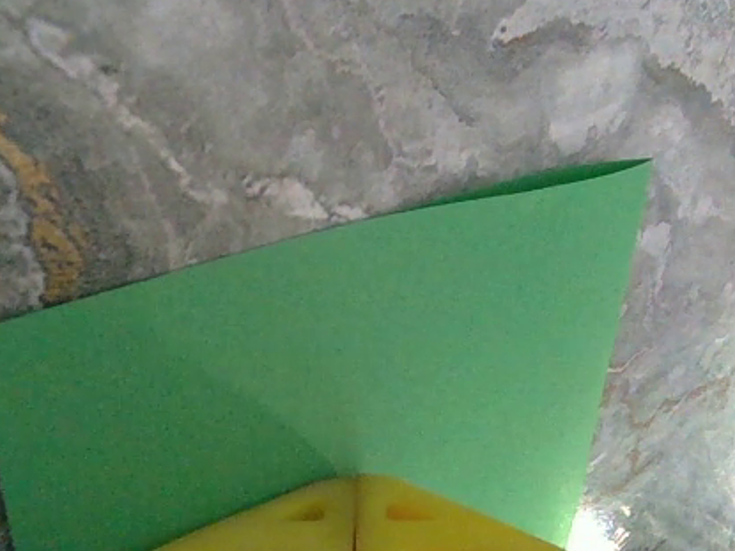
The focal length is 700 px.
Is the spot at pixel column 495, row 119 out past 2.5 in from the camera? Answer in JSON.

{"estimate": true}

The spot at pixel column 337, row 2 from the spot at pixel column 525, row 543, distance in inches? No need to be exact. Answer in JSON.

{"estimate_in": 2}

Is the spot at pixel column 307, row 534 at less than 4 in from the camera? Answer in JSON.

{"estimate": true}

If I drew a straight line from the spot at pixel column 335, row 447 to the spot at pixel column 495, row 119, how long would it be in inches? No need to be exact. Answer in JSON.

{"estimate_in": 2}

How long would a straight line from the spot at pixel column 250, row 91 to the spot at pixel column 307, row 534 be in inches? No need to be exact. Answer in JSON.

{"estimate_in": 2}

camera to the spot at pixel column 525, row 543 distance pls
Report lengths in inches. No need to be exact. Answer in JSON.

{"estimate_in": 3}

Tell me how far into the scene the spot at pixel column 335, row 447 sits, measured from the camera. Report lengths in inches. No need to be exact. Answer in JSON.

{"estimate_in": 3}

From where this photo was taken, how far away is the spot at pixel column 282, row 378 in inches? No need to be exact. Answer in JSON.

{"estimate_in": 3}

